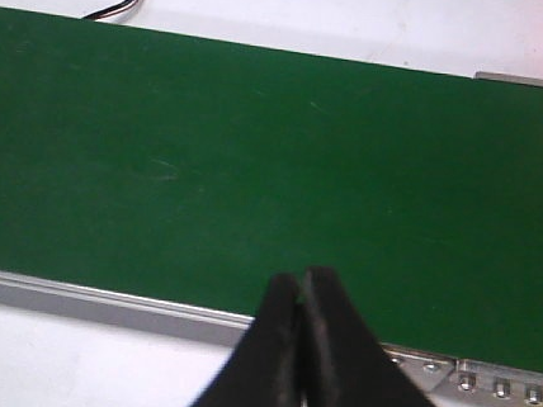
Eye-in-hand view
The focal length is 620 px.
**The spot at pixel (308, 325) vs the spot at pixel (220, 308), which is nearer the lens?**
spot at pixel (308, 325)

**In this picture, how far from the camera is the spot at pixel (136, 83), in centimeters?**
33

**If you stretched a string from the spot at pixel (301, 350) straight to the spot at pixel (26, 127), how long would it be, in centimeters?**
28

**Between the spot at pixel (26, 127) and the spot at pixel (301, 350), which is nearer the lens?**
spot at pixel (301, 350)

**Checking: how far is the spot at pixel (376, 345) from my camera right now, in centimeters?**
9

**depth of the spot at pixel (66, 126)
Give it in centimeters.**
32

